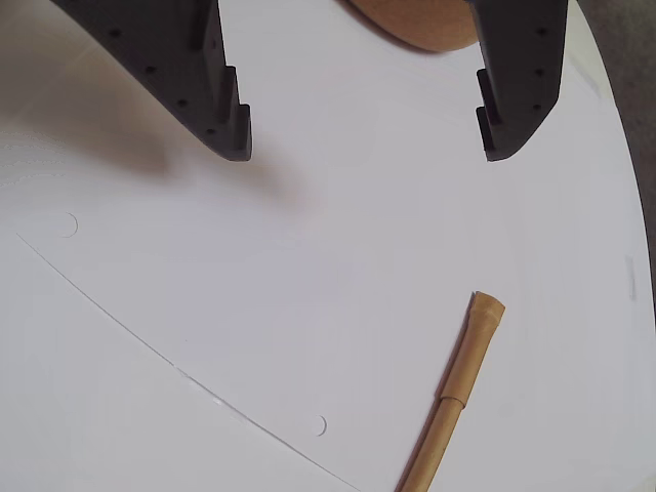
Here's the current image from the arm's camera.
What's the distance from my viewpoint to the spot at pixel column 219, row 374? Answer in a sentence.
The depth of the spot at pixel column 219, row 374 is 12.2 cm.
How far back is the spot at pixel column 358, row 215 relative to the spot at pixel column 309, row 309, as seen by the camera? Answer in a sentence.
The depth gap between the spot at pixel column 309, row 309 and the farther spot at pixel column 358, row 215 is 2.6 cm.
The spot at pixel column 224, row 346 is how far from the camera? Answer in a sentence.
The distance from the camera to the spot at pixel column 224, row 346 is 12.6 cm.
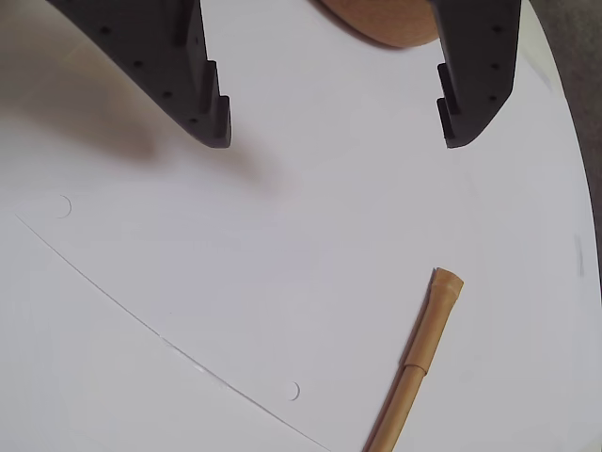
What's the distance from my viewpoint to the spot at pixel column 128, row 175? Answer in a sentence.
The depth of the spot at pixel column 128, row 175 is 13.9 cm.
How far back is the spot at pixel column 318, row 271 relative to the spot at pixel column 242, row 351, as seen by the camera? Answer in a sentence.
The depth gap between the spot at pixel column 242, row 351 and the farther spot at pixel column 318, row 271 is 2.9 cm.
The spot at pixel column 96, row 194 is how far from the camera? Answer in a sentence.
The distance from the camera to the spot at pixel column 96, row 194 is 13.1 cm.
